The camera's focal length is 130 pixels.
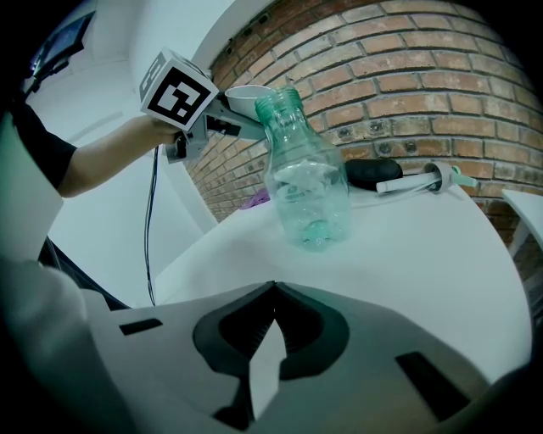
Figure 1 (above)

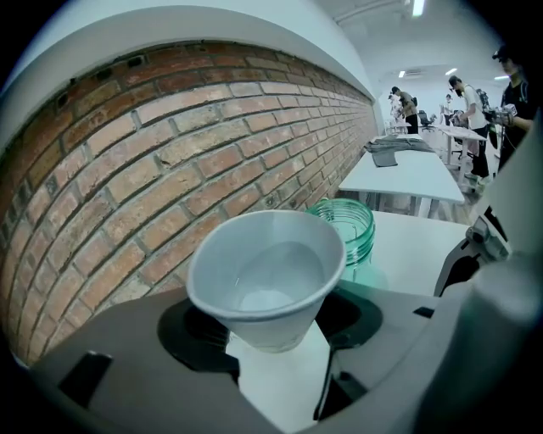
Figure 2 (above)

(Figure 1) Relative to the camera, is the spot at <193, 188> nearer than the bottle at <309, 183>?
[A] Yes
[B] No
B
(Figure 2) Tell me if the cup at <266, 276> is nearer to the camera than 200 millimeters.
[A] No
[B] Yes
B
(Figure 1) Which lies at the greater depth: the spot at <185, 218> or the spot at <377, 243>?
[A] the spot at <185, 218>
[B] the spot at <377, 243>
A
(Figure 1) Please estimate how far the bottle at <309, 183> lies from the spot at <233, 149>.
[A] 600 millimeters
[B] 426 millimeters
A
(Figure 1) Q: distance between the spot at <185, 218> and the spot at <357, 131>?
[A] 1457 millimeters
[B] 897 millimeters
A
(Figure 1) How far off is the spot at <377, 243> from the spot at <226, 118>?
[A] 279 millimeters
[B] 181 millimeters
A
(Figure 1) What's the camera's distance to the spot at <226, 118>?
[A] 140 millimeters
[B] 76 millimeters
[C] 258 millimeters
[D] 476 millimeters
A
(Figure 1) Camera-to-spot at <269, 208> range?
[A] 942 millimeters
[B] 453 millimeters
B
